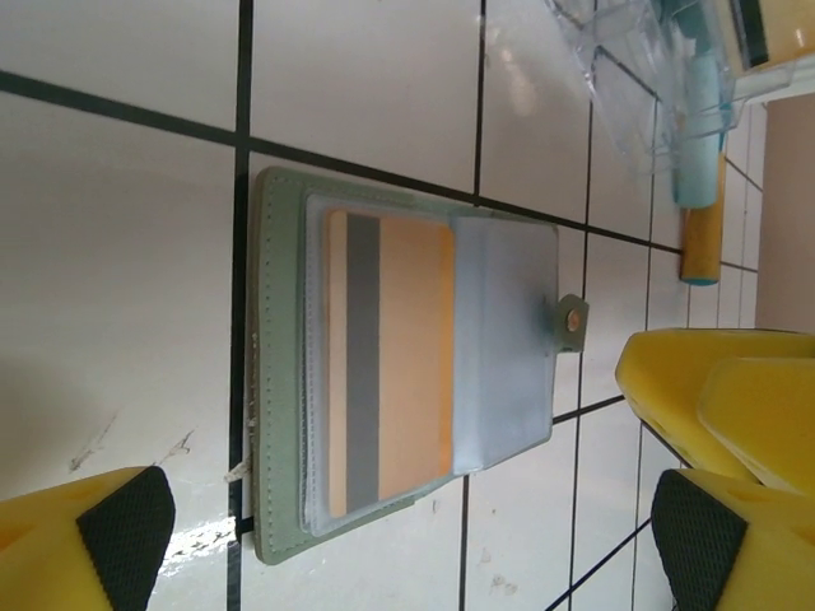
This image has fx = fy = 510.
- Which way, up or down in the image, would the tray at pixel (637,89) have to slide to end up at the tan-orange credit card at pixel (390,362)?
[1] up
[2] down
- 2
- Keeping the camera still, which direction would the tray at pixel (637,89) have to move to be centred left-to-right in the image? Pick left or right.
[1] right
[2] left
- 2
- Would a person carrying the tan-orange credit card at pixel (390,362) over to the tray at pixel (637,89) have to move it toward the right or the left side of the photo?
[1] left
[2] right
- 2
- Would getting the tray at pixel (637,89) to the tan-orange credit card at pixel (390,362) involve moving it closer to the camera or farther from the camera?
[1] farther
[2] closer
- 2
